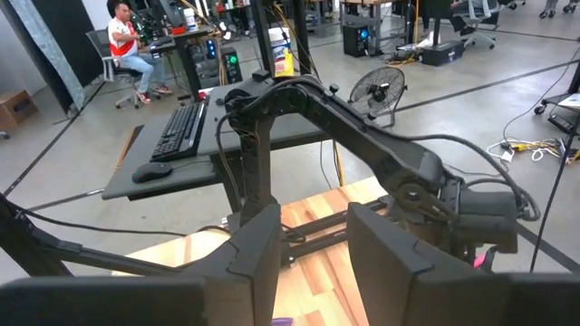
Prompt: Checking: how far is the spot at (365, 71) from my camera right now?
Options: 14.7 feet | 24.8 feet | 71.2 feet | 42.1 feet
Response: 14.7 feet

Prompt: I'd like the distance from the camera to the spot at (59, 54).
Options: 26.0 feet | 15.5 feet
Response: 15.5 feet

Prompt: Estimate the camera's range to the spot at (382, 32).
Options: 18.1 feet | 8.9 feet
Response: 18.1 feet

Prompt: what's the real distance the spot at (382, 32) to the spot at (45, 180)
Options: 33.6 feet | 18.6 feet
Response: 18.6 feet

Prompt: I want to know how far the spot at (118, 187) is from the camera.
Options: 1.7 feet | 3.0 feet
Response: 3.0 feet

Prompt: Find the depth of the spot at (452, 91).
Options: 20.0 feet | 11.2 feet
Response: 11.2 feet

